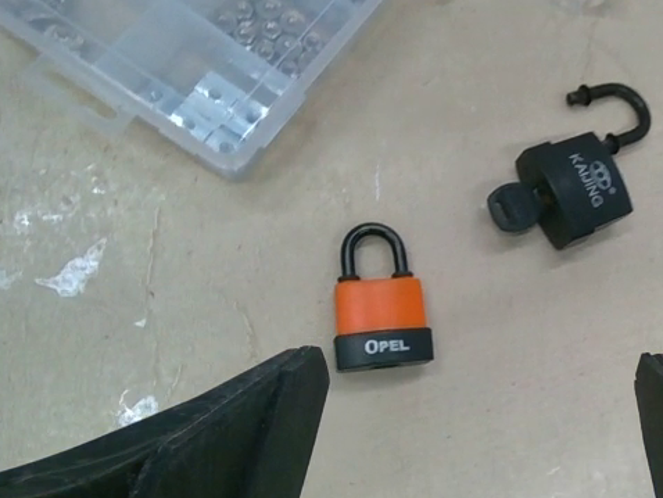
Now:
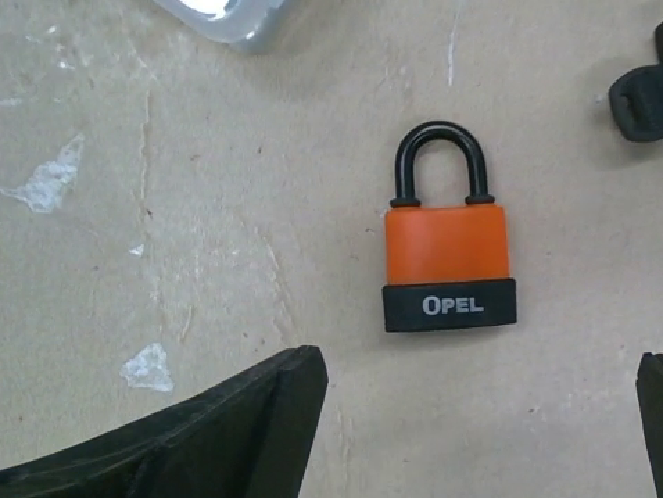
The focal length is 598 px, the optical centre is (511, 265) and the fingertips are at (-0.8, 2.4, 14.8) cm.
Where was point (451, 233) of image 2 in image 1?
[383, 295]
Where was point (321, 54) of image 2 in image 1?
[286, 181]
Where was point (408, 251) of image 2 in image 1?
[352, 309]
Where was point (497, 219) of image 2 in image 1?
[416, 287]
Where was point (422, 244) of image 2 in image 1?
[362, 304]
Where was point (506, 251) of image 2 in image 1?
[423, 309]
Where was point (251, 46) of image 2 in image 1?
[239, 174]
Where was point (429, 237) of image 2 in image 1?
[367, 299]
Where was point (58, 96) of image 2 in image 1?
[90, 212]
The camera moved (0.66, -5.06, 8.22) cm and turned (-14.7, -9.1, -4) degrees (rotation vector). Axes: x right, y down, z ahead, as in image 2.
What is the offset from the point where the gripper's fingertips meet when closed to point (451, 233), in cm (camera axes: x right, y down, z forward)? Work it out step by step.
Match in image 1: (383, 295)
Lens distortion: small
Without the rotation = (383, 295) rotated by (14.7, 9.1, 4) degrees = (482, 135)
Disparity in y = 135 − 233 = -98 px
Pixels from centre = 135 − 265 = -130 px
Depth = (focal length × move down − pixels from centre × move ahead) / disparity = (598 × (-5.06) − (-130) × 8.22) / (-98) = (-3025.88 − (-1068.6)) / (-98) = -1957.28 / (-98) = 20.0 cm
Right of the camera = (x − centre x) × depth / focal length = (451 − 511) × 20.0 / 598 = -2.0 cm
Down from the camera = (y − centre y) × depth / focal length = (233 − 265) × 20.0 / 598 = -1.1 cm
Offset = (right, down, depth) − fingertips = (-2.0, -1.1, 20.0) − (-0.8, 2.4, 14.8) = (-1.2, -3.5, 5.2) cm
If I closed now, would that point be between the fingertips? no
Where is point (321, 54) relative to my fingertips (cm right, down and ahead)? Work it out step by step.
Match in image 1: (286, 181)
Lens distortion: small
Without the rotation = (286, 181) rotated by (14.7, 9.1, 4) degrees = (389, 10)
Disparity in x = 389 − 321 = 68 px
Pixels from centre = 389 − 511 = -122 px
Depth = (focal length × move right − pixels from centre × move ahead) / disparity = (598 × 0.66 − (-122) × 8.22) / 68 = (394.68 − (-1002.84)) / 68 = 1397.52 / 68 = 20.6 cm
Right of the camera = (x − centre x) × depth / focal length = (321 − 511) × 20.6 / 598 = -6.5 cm
Down from the camera = (y − centre y) × depth / focal length = (54 − 265) × 20.6 / 598 = -7.3 cm
Offset = (right, down, depth) − fingertips = (-6.5, -7.3, 20.6) − (-0.8, 2.4, 14.8) = (-5.7, -9.7, 5.8) cm
If I closed now, would that point be between the fingertips? no
